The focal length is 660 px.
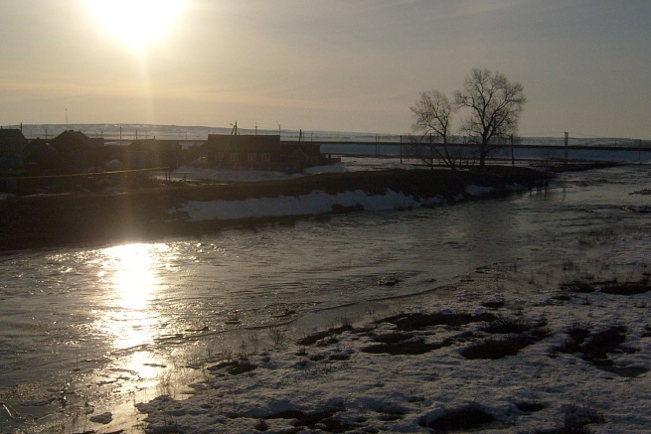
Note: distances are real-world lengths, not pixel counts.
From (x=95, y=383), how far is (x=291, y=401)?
3409mm

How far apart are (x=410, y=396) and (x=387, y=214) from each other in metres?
32.7

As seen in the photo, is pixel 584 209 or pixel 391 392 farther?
pixel 584 209

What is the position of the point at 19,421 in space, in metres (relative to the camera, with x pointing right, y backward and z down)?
(-4.17, -8.73, 2.79)

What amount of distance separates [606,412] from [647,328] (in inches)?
177

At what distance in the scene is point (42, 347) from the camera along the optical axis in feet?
40.9

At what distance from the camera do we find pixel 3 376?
10730 millimetres

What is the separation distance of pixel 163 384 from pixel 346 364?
2.90 metres

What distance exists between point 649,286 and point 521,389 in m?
8.71

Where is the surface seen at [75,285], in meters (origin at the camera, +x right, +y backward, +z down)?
(-7.24, -18.71, 1.98)

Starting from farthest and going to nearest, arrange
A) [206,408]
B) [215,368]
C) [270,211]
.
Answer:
1. [270,211]
2. [215,368]
3. [206,408]

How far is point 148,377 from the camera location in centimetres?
1049

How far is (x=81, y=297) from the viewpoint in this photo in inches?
675

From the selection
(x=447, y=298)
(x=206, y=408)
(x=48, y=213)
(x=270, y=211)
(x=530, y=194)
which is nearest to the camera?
(x=206, y=408)

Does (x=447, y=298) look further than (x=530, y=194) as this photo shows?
No

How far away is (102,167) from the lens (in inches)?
2189

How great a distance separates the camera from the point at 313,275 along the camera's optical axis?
2005 centimetres

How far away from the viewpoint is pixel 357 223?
35505 millimetres

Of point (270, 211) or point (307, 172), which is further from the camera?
point (307, 172)

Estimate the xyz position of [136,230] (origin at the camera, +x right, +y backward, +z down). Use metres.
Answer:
(-8.96, -30.87, 0.66)

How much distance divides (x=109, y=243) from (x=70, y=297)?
10.6 m

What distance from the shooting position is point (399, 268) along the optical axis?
834 inches

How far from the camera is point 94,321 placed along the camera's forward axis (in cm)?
1447
